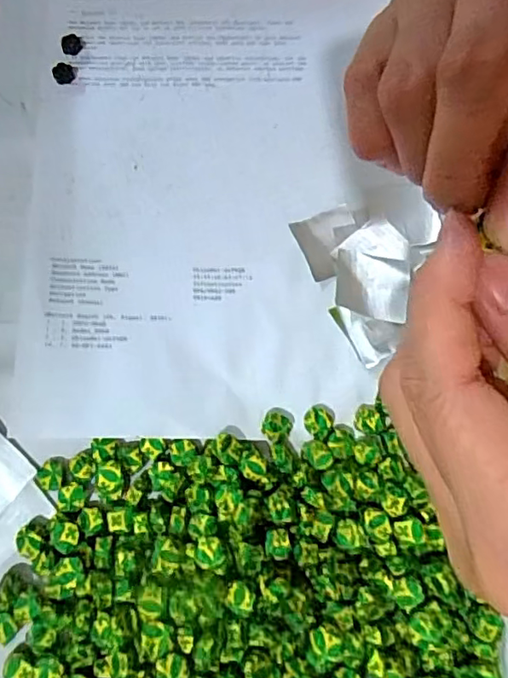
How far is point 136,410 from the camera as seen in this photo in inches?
9.92

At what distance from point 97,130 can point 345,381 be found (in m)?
0.18

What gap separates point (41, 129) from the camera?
274 millimetres

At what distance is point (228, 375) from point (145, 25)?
0.21 metres

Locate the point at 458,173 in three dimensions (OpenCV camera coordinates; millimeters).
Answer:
(50, -42, 142)

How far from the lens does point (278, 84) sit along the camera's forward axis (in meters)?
0.30

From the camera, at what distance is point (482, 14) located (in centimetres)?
13.0

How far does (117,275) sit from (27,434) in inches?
3.44

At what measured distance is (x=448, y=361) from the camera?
137 mm

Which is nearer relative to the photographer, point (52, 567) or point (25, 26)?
point (52, 567)

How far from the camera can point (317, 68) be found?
0.30m

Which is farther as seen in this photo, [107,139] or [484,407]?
[107,139]

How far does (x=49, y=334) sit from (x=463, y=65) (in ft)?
0.66

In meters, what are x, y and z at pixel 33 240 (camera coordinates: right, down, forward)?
(-0.115, -0.051, 0.265)

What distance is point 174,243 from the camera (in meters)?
0.28

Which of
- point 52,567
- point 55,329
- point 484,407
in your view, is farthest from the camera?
point 55,329

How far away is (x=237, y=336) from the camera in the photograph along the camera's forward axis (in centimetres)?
27.5

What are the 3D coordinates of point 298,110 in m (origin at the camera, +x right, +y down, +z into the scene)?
(0.024, -0.129, 0.298)

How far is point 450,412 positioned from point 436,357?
12 mm

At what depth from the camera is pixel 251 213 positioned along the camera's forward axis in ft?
0.95

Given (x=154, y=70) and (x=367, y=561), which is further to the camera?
(x=154, y=70)

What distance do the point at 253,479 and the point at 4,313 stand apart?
14.1 cm

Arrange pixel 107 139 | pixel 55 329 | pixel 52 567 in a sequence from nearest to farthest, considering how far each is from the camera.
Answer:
pixel 52 567 < pixel 55 329 < pixel 107 139
